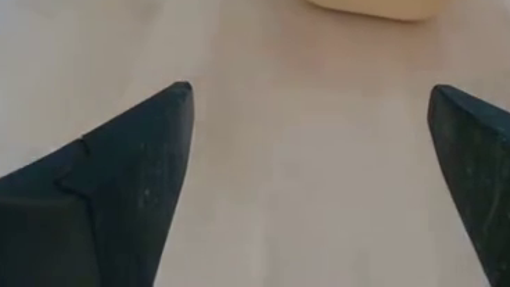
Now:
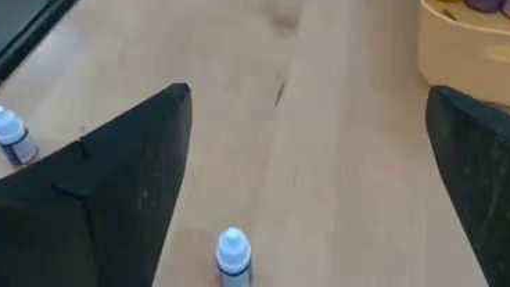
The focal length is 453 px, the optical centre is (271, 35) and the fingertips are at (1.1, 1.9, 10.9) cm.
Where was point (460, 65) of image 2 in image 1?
out of view
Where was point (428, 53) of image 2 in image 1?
out of view
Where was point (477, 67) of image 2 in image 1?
out of view
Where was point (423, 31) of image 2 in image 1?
out of view
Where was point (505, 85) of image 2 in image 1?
out of view
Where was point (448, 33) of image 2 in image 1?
out of view
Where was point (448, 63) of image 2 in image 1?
out of view
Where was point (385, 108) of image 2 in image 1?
[261, 25]
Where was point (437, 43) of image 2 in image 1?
out of view
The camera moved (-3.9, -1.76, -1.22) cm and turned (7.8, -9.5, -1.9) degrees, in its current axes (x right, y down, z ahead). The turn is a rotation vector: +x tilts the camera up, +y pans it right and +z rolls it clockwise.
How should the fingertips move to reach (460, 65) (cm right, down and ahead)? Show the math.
In image 1: out of view, so can't triangulate
Estimated depth: about 32.3 cm
Right of the camera = (x - centre x) * depth / focal length = (460 - 271) * 32.3 / 453 = 13.5 cm
Down from the camera = (y - centre y) * depth / focal length = (65 - 35) * 32.3 / 453 = 2.1 cm
From the fingertips = (right, down, depth) - fingertips = (13.5, 2.1, 32.3) - (1.1, 1.9, 10.9) = (12.4, 0.2, 21.4) cm
Between the fingers? no
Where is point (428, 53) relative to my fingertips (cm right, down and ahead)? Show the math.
In image 1: out of view, so can't triangulate
Estimated depth: about 33.7 cm
Right of the camera = (x - centre x) * depth / focal length = (428 - 271) * 33.7 / 453 = 11.7 cm
Down from the camera = (y - centre y) * depth / focal length = (53 - 35) * 33.7 / 453 = 1.3 cm
From the fingertips = (right, down, depth) - fingertips = (11.7, 1.3, 33.7) - (1.1, 1.9, 10.9) = (10.6, -0.6, 22.8) cm
Between the fingers? no
